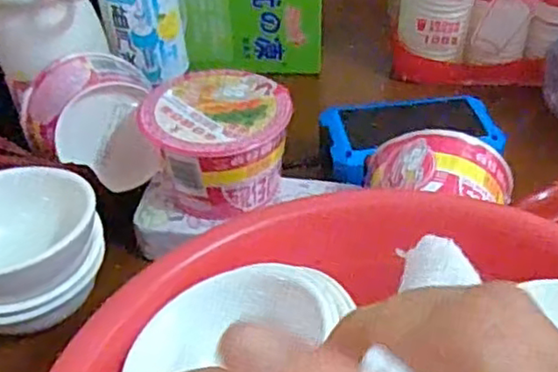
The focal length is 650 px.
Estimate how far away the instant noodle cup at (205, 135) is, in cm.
45.1
